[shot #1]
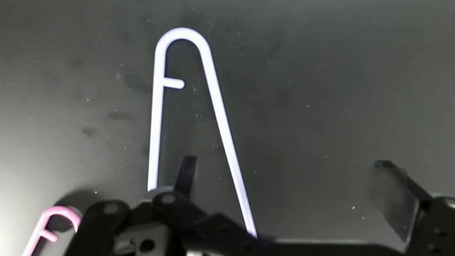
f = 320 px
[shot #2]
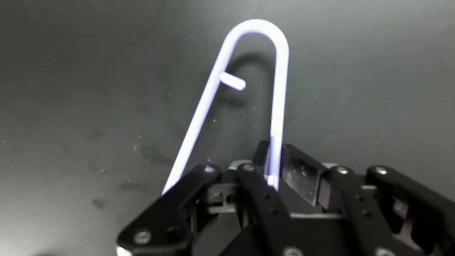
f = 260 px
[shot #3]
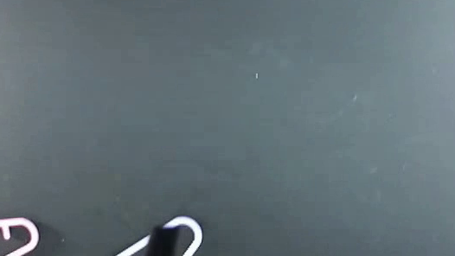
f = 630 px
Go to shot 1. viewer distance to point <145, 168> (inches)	10.4
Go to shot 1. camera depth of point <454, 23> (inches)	8.4
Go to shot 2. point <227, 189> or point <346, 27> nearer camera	point <227, 189>
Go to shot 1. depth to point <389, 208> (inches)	5.6
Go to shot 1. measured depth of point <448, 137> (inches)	9.5
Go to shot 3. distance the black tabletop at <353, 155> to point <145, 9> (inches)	10.0
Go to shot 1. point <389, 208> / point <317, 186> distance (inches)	4.8
